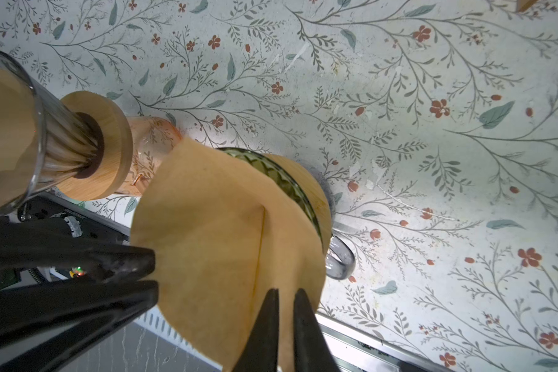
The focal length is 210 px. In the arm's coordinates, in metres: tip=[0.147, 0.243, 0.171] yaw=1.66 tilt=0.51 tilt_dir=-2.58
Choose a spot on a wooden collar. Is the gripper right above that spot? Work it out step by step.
Wooden collar: at (92, 144)
Where the gripper would land: (317, 223)
Gap right in the picture ≈ -0.197 m
Gap up in the picture ≈ 0.081 m
Picture right, in the arm's axes = (cos(yaw), sin(yaw)) = (cos(1.66), sin(1.66)) = (-0.089, 0.996)
Picture up, in the arm's axes = (-sin(yaw), cos(yaw)) = (-0.996, -0.089)
Move = gap right · picture right + gap up · picture up = -0.197 · (-0.089, 0.996) + 0.081 · (-0.996, -0.089) = (-0.063, -0.203) m
Target = tip + move = (0.147, 0.243) + (-0.063, -0.203) = (0.084, 0.040) m
Distance to move = √((-0.063)² + (-0.203)²) = 0.213 m
Lined up (within 0.02 m)? 0.213 ≥ 0.02, so no
